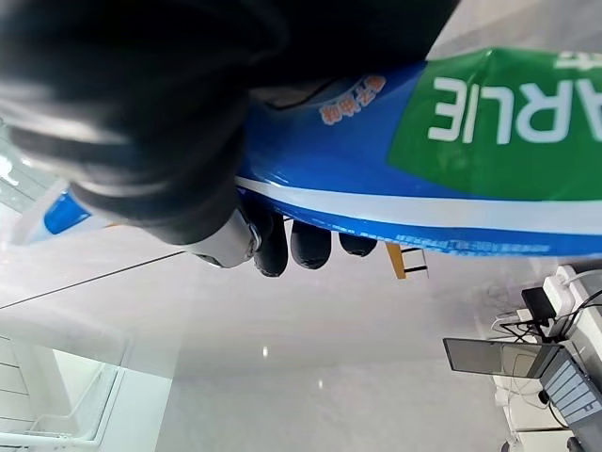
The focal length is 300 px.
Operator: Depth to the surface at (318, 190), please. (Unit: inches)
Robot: 3.2 in.
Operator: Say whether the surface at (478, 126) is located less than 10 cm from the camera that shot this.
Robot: yep
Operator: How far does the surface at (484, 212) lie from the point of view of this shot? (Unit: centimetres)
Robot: Roughly 6.6 cm from the viewpoint.
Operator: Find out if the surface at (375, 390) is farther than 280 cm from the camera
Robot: nope
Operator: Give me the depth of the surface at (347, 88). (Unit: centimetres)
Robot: Looks like 7.6 cm.
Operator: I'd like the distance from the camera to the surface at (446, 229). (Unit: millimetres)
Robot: 71 mm or so.
